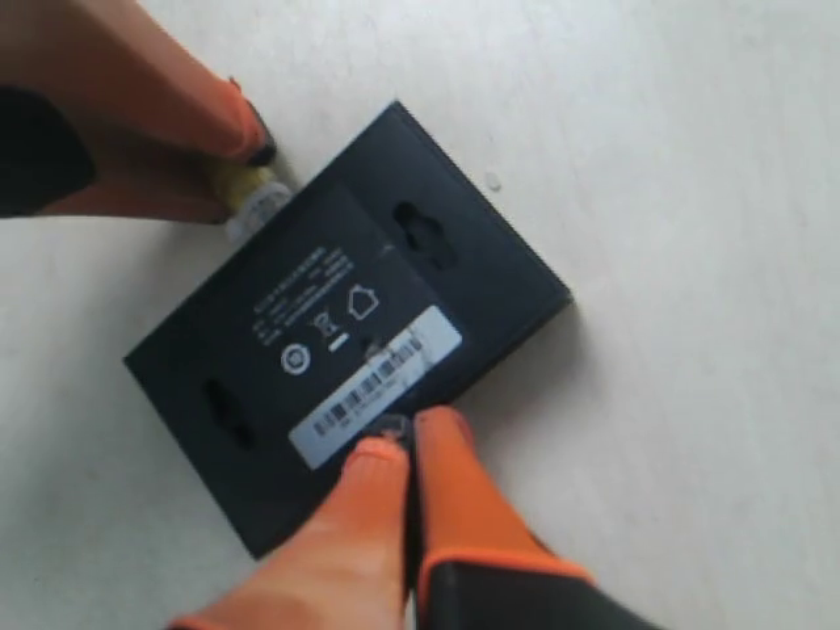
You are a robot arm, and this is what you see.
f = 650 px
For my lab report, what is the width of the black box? roughly 46 millimetres
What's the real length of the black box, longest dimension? roughly 77 millimetres
